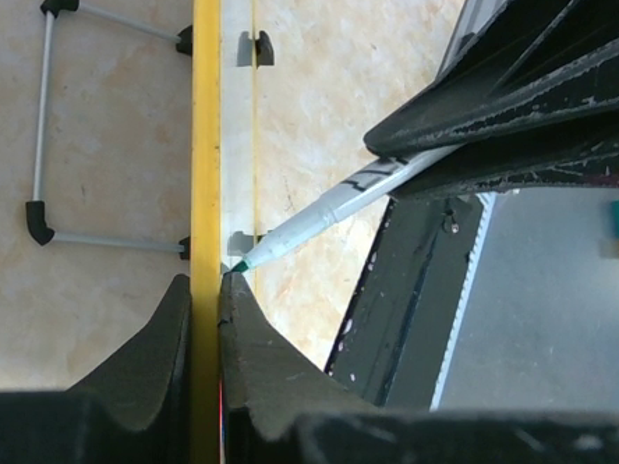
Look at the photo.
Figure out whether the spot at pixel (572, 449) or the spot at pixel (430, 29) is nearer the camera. The spot at pixel (572, 449).
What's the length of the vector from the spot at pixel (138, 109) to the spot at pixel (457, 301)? 364 mm.
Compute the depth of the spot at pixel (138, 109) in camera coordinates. 386 mm.
